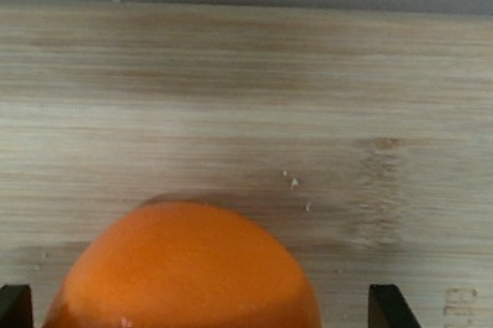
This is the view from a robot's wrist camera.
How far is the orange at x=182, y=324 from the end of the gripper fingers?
41 millimeters
